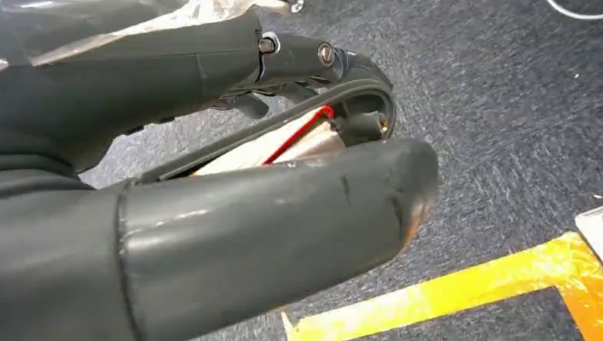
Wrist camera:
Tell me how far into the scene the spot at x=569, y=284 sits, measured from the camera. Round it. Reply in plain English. Around 48 centimetres.
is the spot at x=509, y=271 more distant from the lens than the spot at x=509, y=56 no
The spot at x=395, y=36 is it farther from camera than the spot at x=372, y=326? yes
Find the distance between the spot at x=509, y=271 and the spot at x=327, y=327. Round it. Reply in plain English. ~35 centimetres
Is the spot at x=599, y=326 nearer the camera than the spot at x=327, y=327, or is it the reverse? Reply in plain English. Should be the spot at x=599, y=326.
